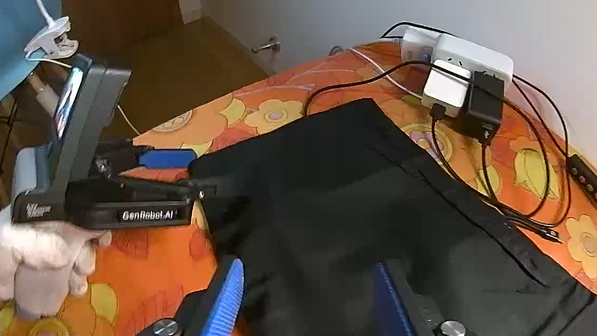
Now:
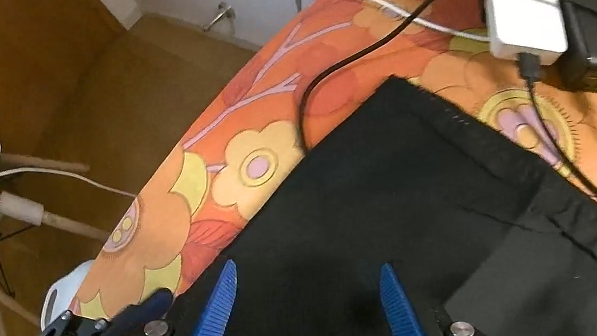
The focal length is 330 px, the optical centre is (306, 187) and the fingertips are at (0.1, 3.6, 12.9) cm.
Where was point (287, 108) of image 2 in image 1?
[303, 96]
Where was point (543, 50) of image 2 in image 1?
[448, 104]
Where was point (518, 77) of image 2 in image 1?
[429, 116]
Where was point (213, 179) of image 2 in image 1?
[248, 114]
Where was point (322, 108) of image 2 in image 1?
[321, 102]
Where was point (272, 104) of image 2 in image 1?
[295, 92]
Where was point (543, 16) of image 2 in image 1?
[454, 88]
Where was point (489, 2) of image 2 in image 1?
[429, 77]
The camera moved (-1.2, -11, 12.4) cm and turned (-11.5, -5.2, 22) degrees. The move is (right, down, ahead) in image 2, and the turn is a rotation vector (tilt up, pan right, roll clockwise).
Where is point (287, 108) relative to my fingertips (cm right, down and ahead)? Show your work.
Same point in image 1: (303, 96)
Lens distortion: small
Corrected for the turn = (303, 96) rotated by (11.5, 5.2, -22) degrees = (283, 24)
Shift in y = 24 − 108 = -84 px
Pixels from centre = 24 − 187 = -163 px
Depth = (focal length × move down − pixels from centre × move ahead) ÷ shift = (330 × (-11) − (-163) × 12.4) ÷ (-84) = (-3630 − (-2021.2)) ÷ (-84) = -1608.8 ÷ (-84) = 19.2 cm
Right of the camera = (x − centre x) × depth ÷ focal length = (287 − 306) × 19.2 ÷ 330 = -1.1 cm
Down from the camera = (y − centre y) × depth ÷ focal length = (108 − 187) × 19.2 ÷ 330 = -4.6 cm
From the fingertips = (right, down, depth) − fingertips = (-1.1, -4.6, 19.2) − (0.1, 3.6, 12.9) = (-1.2, -8.2, 6.3) cm
Between the fingers? no
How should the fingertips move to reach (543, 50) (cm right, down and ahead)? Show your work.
Same point in image 1: (448, 104)
Lens distortion: too large to triangulate
Depth ≈ 12.3 cm
Right of the camera ≈ 12.0 cm
Down from the camera ≈ -6.9 cm
From the fingertips = (right, down, depth) − fingertips = (12.0, -6.9, 12.3) − (0.1, 3.6, 12.9) = (11.9, -10.5, -0.6) cm
Between the fingers? no
